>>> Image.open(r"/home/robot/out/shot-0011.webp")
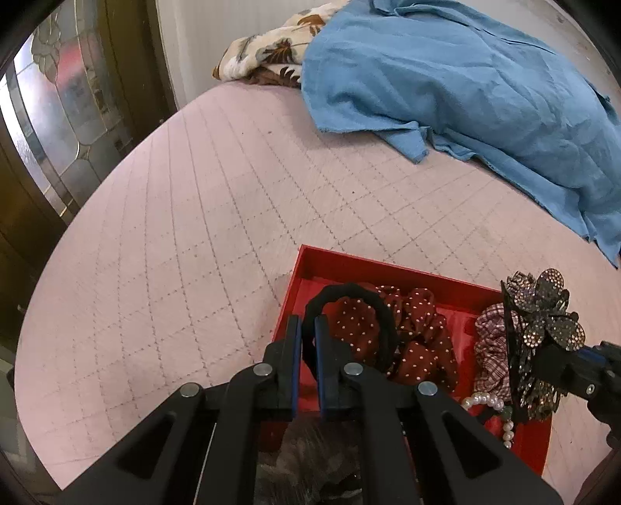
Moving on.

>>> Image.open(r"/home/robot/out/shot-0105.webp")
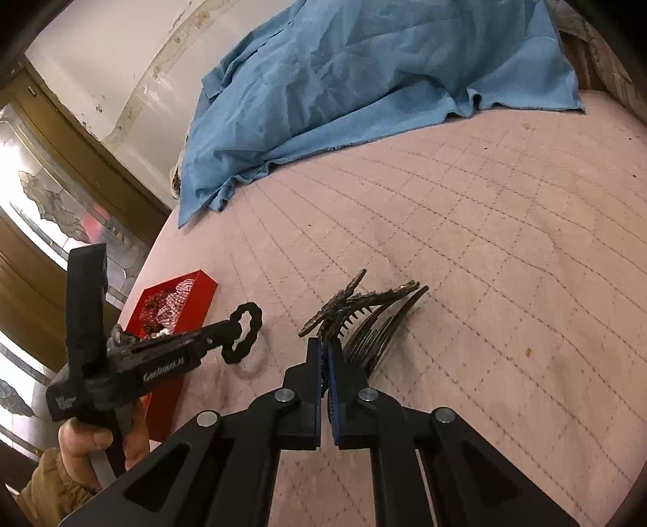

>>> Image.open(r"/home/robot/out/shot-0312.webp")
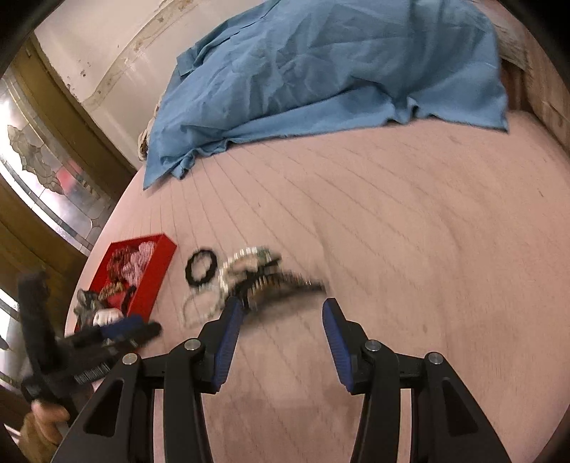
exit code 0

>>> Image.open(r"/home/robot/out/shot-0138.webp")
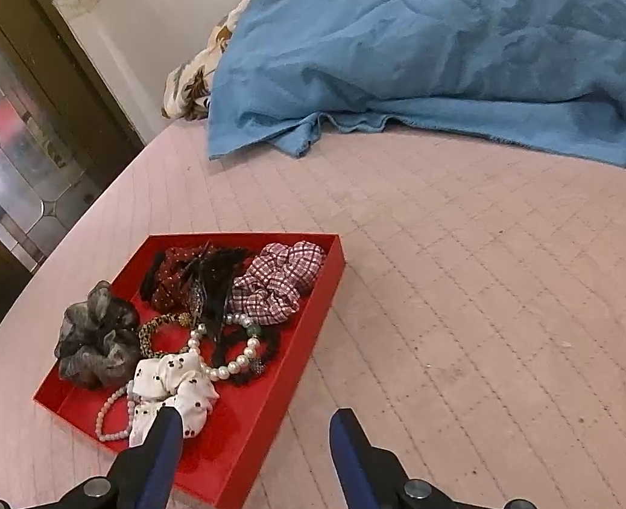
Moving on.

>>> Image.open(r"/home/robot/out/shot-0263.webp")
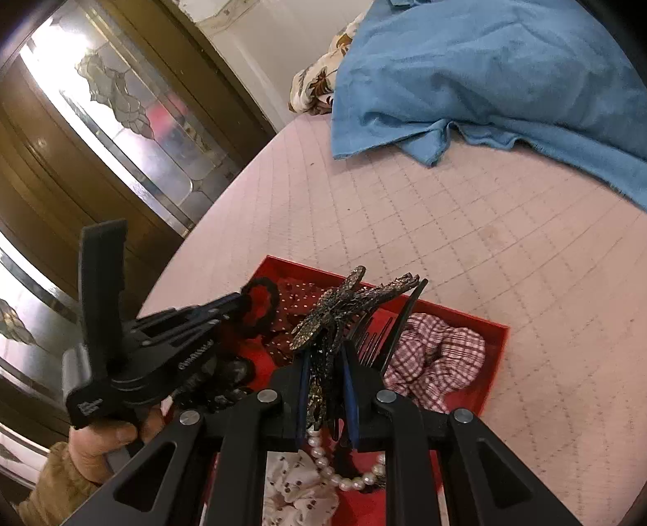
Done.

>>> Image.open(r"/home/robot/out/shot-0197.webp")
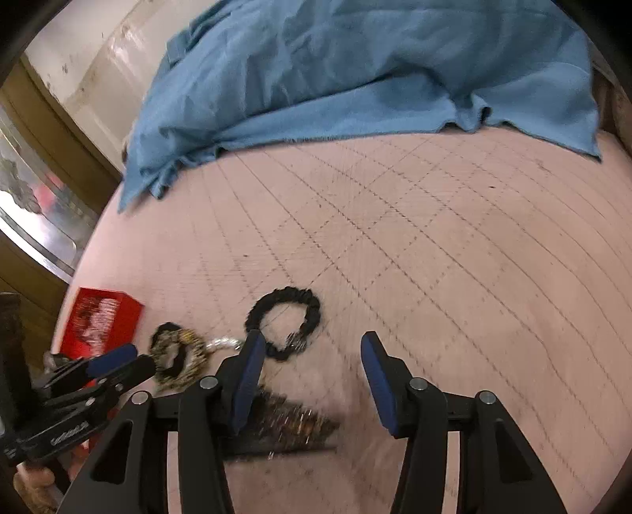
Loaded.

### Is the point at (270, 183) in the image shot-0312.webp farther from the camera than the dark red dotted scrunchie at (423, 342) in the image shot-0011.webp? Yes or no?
Yes.

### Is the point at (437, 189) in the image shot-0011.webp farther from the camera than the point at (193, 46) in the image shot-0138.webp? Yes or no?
No.

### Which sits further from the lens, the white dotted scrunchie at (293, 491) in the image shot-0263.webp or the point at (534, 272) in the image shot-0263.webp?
The point at (534, 272) in the image shot-0263.webp.

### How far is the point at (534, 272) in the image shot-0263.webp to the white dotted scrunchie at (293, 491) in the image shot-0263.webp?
~254 mm.

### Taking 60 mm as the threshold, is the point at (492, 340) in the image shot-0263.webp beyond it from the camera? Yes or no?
Yes.

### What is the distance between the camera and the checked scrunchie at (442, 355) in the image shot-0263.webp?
~141 mm.

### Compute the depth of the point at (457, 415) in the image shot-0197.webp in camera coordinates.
~62 mm.

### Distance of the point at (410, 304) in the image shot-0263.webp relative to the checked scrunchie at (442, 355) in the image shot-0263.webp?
~41 mm.

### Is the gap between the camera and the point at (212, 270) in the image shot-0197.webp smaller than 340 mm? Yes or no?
Yes.

